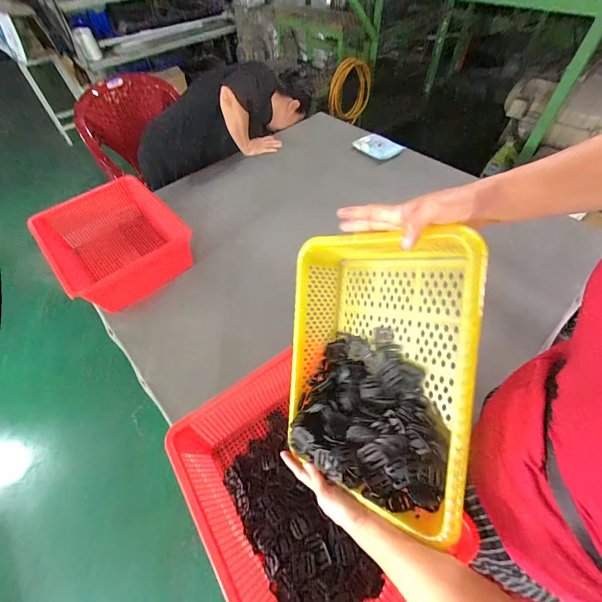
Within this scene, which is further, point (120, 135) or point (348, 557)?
point (120, 135)

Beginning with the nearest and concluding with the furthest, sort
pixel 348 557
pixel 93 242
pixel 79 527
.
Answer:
1. pixel 348 557
2. pixel 93 242
3. pixel 79 527

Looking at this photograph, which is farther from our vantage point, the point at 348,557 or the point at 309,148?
the point at 309,148

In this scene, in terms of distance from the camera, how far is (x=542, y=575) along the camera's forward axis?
0.319 m

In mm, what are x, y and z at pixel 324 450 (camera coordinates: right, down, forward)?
(33, 215, 421)

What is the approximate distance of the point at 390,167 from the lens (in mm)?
1186

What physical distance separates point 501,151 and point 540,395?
1.913 metres

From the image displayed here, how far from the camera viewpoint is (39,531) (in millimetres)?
1044

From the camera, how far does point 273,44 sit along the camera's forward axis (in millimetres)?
2179

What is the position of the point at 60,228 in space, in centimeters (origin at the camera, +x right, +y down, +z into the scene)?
(-70.1, -21.2, 85.6)

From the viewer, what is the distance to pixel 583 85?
1472 mm

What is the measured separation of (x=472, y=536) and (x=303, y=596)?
0.823 ft

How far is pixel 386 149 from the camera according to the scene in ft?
3.652

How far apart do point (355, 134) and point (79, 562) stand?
6.193ft

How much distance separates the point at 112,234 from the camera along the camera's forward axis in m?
0.935

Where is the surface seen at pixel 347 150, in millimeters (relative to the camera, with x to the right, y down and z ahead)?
(196, -629, 1231)

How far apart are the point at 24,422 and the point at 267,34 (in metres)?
2.743

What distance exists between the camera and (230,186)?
1158 mm

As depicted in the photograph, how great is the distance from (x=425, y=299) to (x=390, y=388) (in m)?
0.135

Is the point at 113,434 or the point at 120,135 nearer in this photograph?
the point at 113,434

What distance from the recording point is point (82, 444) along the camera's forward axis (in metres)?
1.164

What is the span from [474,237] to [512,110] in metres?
2.179

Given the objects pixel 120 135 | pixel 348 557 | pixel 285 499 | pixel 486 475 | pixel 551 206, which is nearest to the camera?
pixel 551 206
